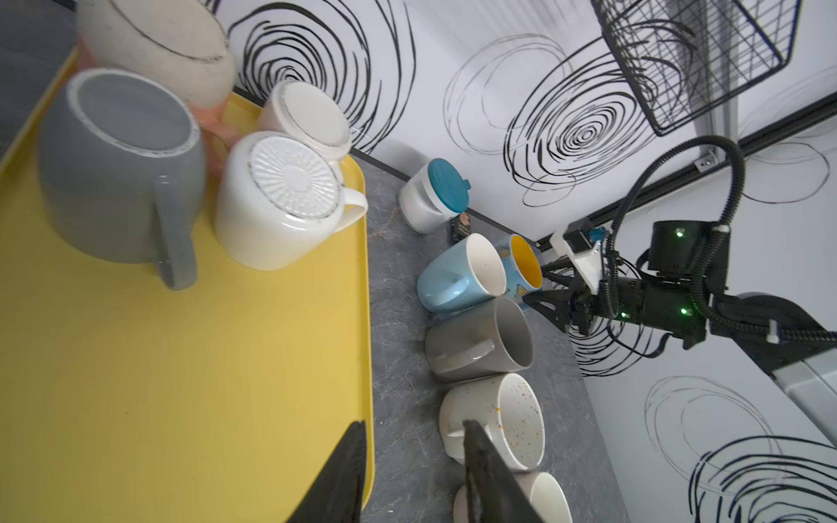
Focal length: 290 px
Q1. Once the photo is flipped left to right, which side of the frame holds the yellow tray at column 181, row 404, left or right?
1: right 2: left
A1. 1

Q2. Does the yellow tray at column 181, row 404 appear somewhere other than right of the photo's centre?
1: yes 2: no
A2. 1

